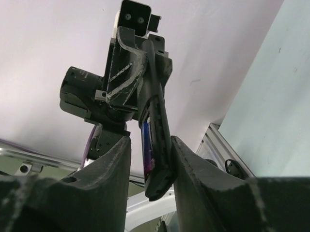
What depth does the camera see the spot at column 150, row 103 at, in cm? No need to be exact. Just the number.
15

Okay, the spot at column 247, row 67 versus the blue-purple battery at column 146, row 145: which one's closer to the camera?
blue-purple battery at column 146, row 145

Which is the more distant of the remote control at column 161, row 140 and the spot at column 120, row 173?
remote control at column 161, row 140

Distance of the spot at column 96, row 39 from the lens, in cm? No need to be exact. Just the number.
60

